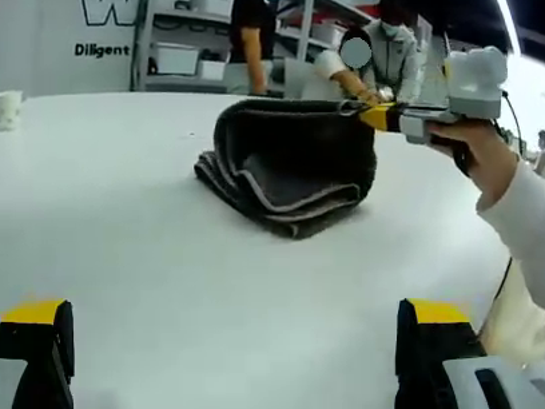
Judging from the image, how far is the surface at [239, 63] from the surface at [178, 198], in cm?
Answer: Estimated: 133.7cm.
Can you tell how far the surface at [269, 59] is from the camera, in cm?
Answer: It's 150.8cm away.
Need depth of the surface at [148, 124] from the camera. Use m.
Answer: Close to 0.588m.
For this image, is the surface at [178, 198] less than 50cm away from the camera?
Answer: yes
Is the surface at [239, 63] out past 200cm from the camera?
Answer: no
